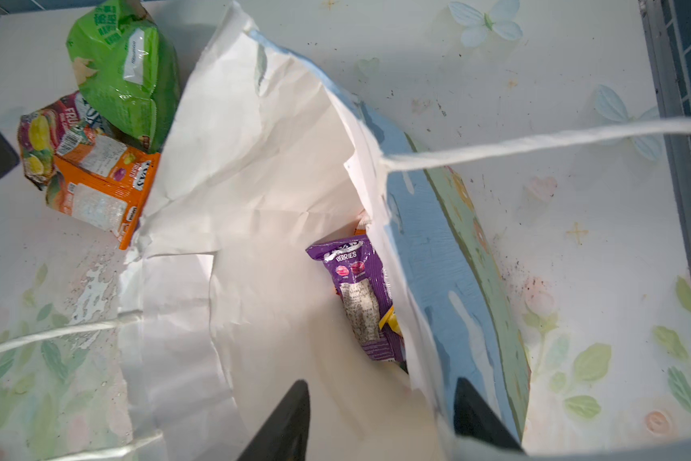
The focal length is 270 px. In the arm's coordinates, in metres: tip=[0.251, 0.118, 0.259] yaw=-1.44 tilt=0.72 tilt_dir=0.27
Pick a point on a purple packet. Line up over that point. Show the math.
Purple packet: pixel (349, 257)
Going straight down, the gripper lands at: (398, 332)
Error right in the picture ≈ -0.047 m
Error up in the picture ≈ 0.074 m
Picture right, in the arm's axes = (cos(yaw), sin(yaw)) = (cos(-1.44), sin(-1.44)) = (0.130, -0.991)
Picture up, in the arm's axes = (-sin(yaw), cos(yaw)) = (0.991, 0.130)
Move = error right × picture right + error up × picture up = -0.047 × (0.130, -0.991) + 0.074 × (0.991, 0.130) = (0.067, 0.056) m
New position = tip + move = (0.251, 0.118) + (0.067, 0.056) = (0.318, 0.174) m
Distance to move = √(0.067² + 0.056²) = 0.087 m
Lined up already (within 0.02 m)? 0.087 ≥ 0.02, so no
